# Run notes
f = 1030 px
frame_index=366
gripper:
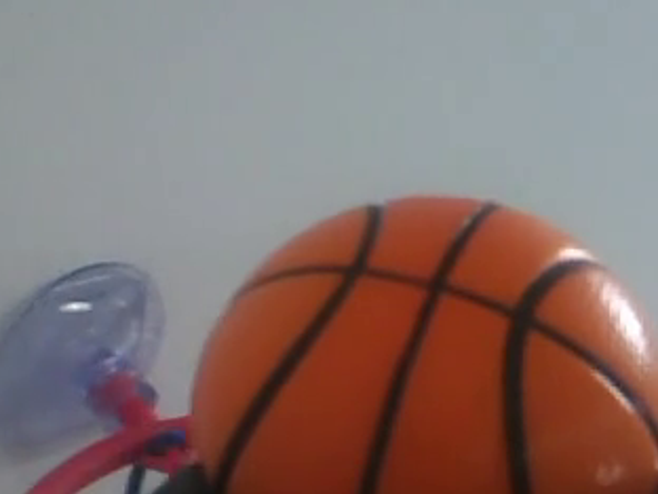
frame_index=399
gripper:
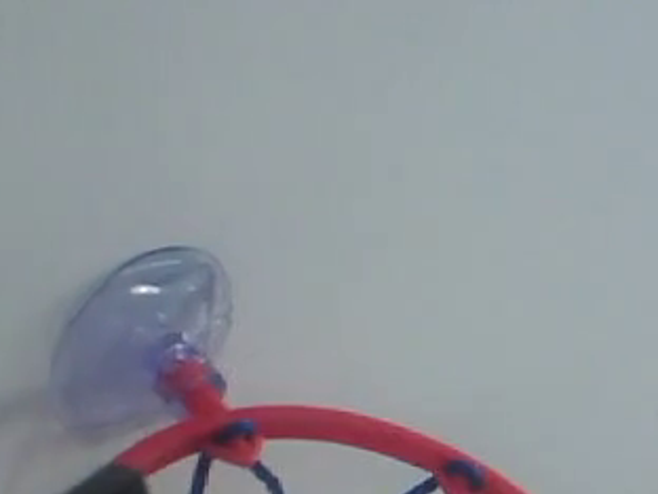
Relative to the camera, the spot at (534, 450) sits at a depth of 0.361 m.
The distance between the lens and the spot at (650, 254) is 0.358 m.
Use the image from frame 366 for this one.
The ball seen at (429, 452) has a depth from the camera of 0.100 m.
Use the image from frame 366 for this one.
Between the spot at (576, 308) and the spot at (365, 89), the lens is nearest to the spot at (576, 308).
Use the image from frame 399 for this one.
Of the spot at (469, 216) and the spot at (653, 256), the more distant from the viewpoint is the spot at (653, 256).
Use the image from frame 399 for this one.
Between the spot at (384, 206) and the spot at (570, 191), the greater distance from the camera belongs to the spot at (570, 191).
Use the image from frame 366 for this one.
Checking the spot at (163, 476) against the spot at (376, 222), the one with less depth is the spot at (376, 222).
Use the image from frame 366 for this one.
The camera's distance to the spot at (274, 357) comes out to 0.107 m.
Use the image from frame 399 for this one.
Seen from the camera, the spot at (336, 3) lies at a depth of 0.196 m.
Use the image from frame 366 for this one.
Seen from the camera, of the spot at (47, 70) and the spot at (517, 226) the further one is the spot at (47, 70).
